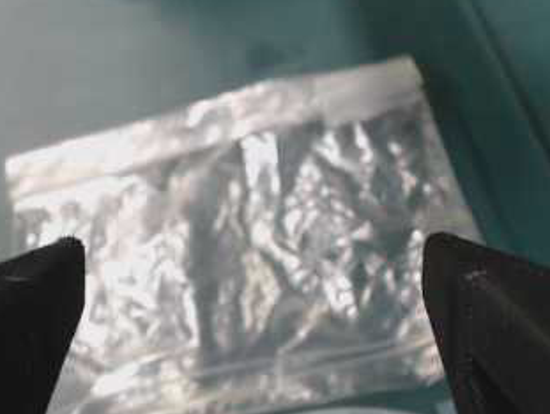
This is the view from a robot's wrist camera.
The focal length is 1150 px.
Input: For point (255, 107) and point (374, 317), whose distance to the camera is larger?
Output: Point (255, 107) sits farther back.
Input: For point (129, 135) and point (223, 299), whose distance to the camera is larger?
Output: Point (129, 135) sits farther back.
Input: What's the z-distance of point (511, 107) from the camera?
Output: That's 567 millimeters.
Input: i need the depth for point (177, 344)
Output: Point (177, 344) sits about 509 millimeters away.
